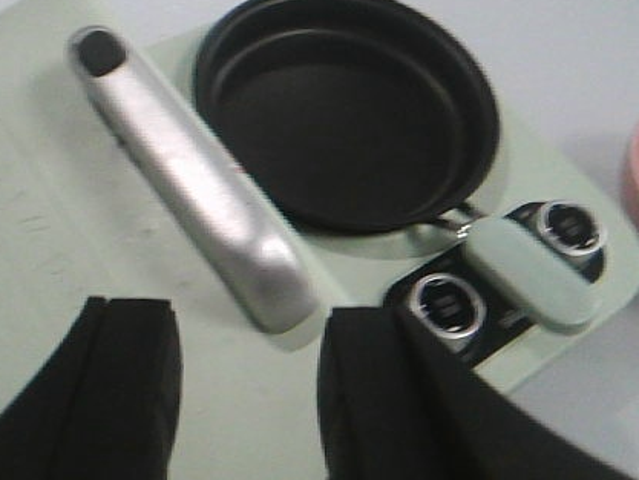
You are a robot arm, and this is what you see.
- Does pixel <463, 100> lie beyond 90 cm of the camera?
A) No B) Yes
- A) No
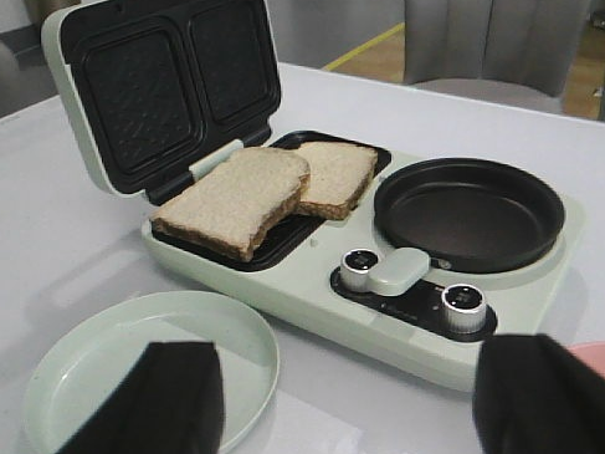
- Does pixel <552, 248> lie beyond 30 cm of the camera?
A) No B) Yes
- B) Yes
